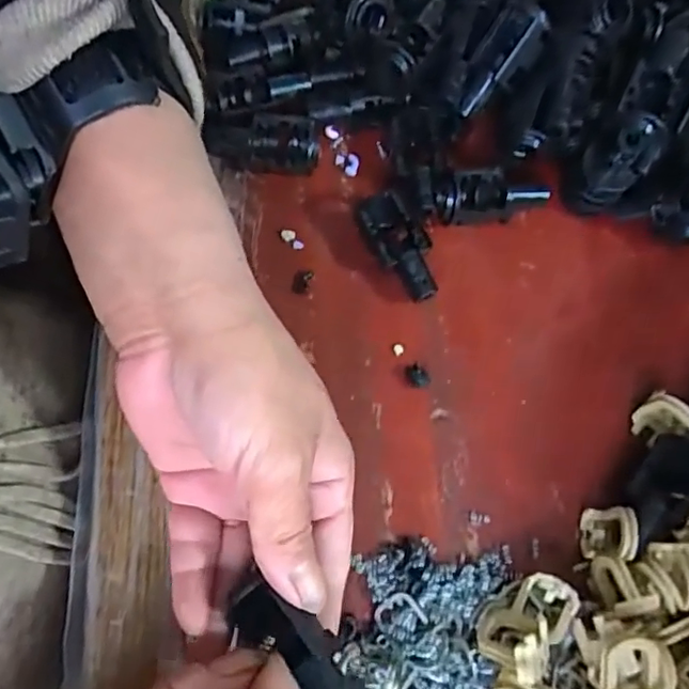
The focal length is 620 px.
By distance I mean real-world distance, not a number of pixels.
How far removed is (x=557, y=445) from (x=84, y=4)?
0.804 feet

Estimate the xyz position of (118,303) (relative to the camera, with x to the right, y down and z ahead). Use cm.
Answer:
(-7.0, -1.2, 18.8)

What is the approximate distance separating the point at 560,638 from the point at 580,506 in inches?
2.27

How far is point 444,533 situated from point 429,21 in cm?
24.0

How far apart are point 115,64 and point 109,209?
0.045 m

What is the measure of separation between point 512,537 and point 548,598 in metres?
0.029

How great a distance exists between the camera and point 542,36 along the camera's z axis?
292mm

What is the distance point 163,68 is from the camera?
0.196 meters

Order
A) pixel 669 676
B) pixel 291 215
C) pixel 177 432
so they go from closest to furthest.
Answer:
pixel 177 432 → pixel 669 676 → pixel 291 215

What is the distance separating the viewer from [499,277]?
0.309m

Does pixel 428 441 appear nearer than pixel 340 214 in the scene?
Yes

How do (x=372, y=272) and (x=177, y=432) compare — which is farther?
(x=372, y=272)

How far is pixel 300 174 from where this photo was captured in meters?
0.313

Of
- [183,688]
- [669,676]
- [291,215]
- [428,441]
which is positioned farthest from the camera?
[291,215]

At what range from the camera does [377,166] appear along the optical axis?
0.325m

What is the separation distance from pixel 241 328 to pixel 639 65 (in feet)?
0.774

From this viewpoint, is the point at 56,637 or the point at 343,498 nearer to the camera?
the point at 343,498

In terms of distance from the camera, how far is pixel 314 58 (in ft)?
1.066

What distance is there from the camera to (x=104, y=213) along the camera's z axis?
182mm

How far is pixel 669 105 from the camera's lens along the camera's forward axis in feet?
0.933

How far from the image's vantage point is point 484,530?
26.2 centimetres

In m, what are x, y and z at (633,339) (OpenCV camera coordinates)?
(0.140, -0.002, 0.303)

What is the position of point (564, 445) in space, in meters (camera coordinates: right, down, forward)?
(0.099, 0.046, 0.279)
